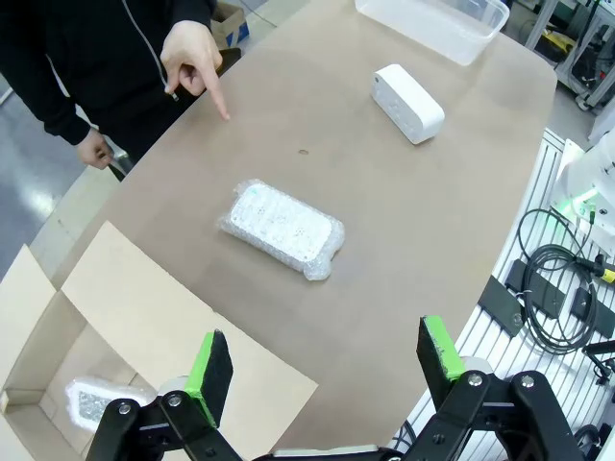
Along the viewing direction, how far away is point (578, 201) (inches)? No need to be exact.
It's roughly 25 in from the lens.
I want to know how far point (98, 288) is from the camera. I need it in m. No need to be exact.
About 0.39 m from the camera.
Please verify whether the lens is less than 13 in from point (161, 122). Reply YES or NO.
NO.
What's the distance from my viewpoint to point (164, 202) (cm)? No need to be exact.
I'd estimate 54 cm.
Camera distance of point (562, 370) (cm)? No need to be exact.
55 cm, roughly.
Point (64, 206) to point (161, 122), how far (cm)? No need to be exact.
That's roughly 134 cm.
